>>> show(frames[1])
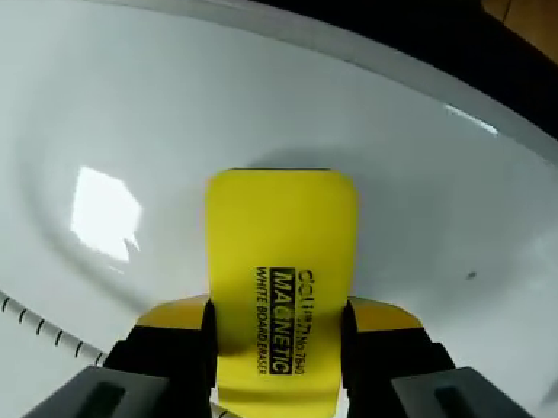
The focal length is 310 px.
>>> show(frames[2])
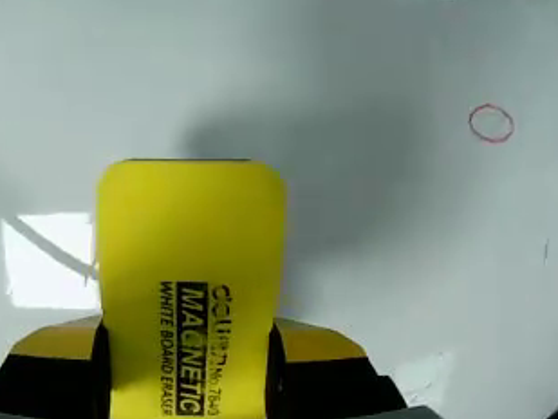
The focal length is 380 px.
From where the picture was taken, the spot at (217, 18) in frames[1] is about 0.122 m away.
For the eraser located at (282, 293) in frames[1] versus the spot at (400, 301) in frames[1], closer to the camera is the eraser located at (282, 293) in frames[1].
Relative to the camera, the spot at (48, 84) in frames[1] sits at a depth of 0.121 m.
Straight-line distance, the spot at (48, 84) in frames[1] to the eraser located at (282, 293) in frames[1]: 0.157 m.
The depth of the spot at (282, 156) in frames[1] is 0.131 m.
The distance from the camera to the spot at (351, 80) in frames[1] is 0.128 m.
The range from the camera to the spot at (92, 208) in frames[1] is 0.130 m.
